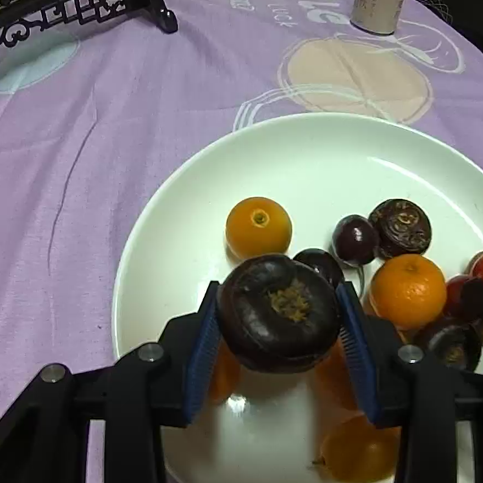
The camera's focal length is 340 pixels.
**How far should the jaws open to grab the dark purple fruit at (x=354, y=239)? Answer in a sentence.**
To fit around the dark purple fruit at (x=354, y=239), the fingers should spread 2.5 cm.

**Quick one: depth of the dark purple fruit at (x=354, y=239)? Answer in a sentence.**
The camera is separated from the dark purple fruit at (x=354, y=239) by 17.6 cm.

**Quick one: the dark wrinkled fruit at (x=277, y=309) or the white plate, which is farther out from the camera? Answer in a sentence.**
Comparing how far the white plate and the dark wrinkled fruit at (x=277, y=309) are from the camera, the farther is the white plate.

